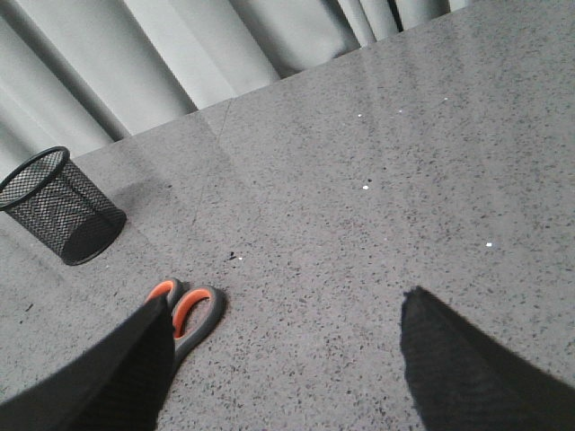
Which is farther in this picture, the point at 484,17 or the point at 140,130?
the point at 140,130

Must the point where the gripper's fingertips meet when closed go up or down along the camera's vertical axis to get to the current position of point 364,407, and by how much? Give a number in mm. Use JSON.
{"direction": "down", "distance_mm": 77}

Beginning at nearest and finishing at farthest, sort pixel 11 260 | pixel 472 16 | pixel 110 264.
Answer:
pixel 110 264
pixel 472 16
pixel 11 260

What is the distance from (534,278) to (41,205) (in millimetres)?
421

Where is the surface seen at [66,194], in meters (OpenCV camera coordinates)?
(-0.224, -0.012, 0.443)

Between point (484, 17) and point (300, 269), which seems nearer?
point (300, 269)

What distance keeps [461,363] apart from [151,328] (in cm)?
6.2

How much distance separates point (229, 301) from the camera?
33.8 centimetres

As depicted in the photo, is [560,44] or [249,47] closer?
[560,44]

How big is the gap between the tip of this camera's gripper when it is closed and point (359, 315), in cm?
17.3

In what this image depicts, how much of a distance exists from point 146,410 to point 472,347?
66 millimetres

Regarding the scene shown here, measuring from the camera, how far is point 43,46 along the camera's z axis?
1.998 feet

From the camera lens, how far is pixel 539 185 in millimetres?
293

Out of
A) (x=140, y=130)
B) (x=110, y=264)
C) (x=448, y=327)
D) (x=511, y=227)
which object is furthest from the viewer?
(x=140, y=130)

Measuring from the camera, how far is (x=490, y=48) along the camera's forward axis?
16.86 inches

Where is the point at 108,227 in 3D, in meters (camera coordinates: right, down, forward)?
(-0.197, 0.023, 0.478)

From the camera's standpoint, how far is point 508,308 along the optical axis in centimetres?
24.4

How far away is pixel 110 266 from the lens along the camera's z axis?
444 millimetres

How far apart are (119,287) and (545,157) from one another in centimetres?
36.9

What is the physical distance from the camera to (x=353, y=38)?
0.58 metres

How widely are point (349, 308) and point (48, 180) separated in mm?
316

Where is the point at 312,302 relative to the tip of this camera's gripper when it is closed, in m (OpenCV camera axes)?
(0.014, 0.034, 0.186)

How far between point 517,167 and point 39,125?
651 millimetres

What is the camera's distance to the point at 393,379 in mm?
243

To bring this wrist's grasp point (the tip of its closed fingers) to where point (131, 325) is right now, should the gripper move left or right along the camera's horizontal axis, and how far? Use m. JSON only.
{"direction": "left", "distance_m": 0.034}

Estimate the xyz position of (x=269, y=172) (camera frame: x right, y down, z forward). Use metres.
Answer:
(-0.021, -0.034, 0.440)

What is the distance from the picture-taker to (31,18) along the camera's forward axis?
0.55 metres
